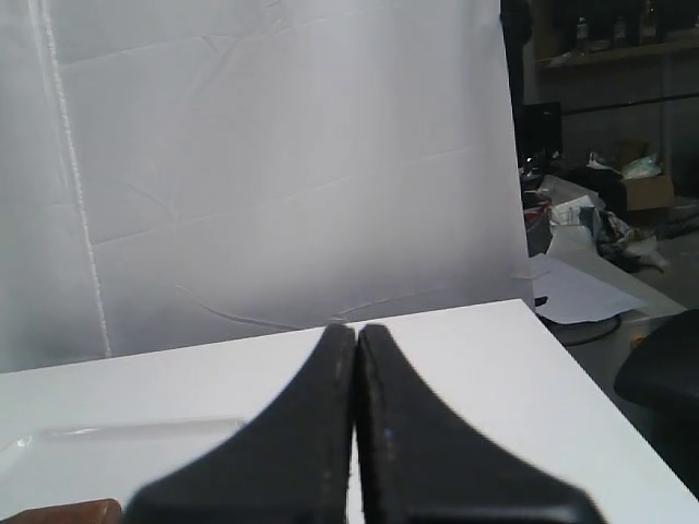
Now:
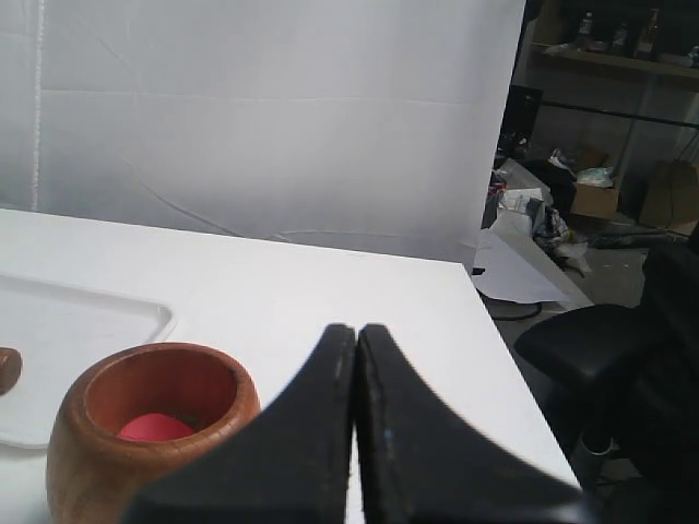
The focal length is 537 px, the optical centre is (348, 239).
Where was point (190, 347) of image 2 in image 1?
hidden
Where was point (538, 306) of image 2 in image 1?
[617, 318]
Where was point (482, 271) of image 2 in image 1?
[545, 299]
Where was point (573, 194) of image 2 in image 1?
[625, 192]
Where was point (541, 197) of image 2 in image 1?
[591, 203]
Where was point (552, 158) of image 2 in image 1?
[590, 163]
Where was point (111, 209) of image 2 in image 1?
[176, 335]
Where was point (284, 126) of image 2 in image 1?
[311, 215]
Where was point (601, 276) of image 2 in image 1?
[682, 266]
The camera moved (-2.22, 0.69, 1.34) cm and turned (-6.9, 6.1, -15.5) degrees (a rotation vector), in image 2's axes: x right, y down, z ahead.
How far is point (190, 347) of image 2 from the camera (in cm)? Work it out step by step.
In image 1: hidden, so can't triangulate
Depth by eye ~ 32.2 cm
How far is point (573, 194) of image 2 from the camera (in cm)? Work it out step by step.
In image 1: (625, 192)
Lens distortion: small
Corrected for the turn = (625, 192) rotated by (6.9, -6.1, 15.5) degrees = (570, 196)
Parallax in x = 570 - 573 = -3 px, too small to triangulate
Depth by eye ~ 319.1 cm
